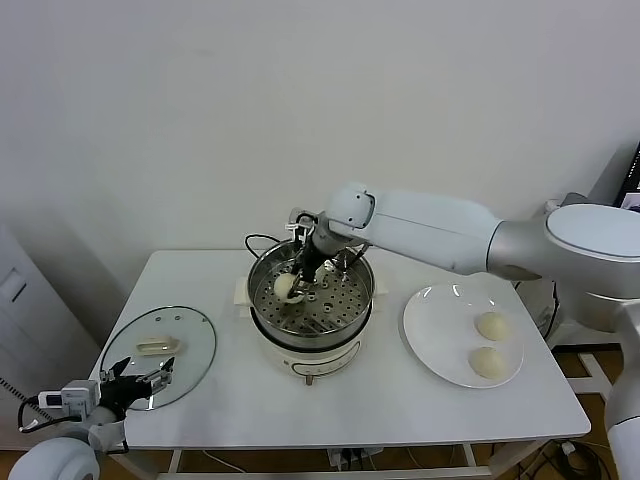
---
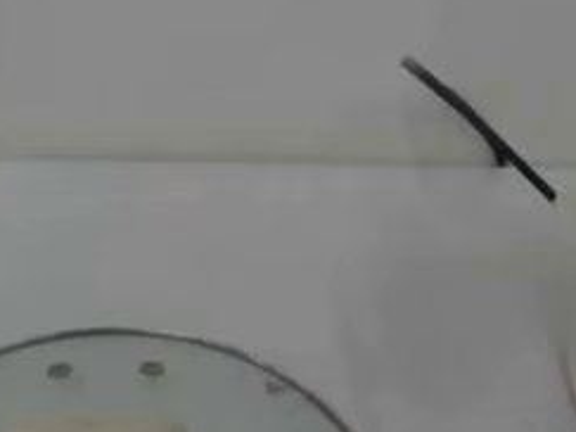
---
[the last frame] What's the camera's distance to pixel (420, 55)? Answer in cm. 64.5 cm
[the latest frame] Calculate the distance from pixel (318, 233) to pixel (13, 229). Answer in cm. 22.7 cm
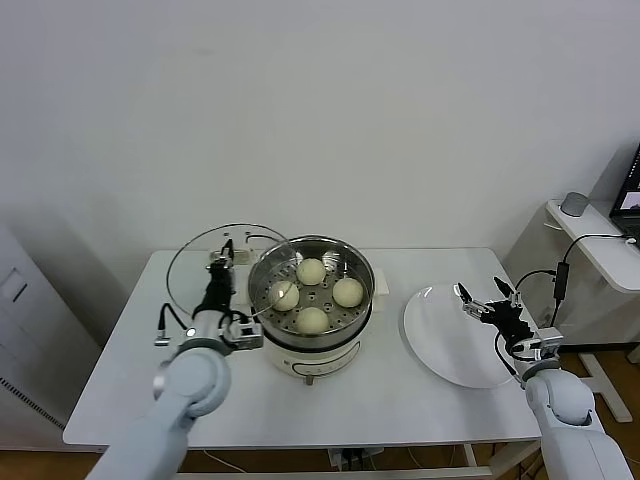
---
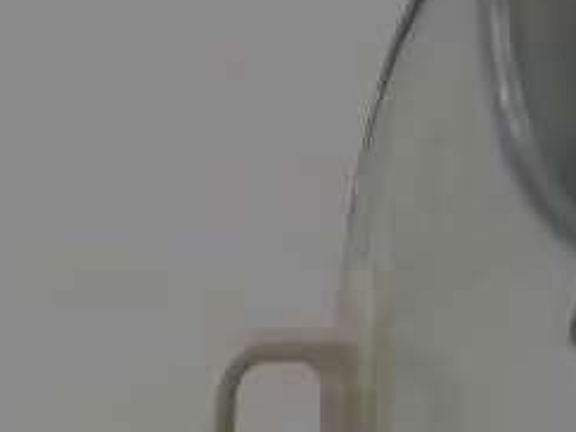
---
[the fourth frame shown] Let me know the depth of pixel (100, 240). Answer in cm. 48.4 cm
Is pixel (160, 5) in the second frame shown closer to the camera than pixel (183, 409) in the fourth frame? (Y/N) N
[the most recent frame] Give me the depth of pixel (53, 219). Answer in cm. 48.1 cm
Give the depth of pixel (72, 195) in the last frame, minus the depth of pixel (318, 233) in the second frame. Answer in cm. -10.6 cm
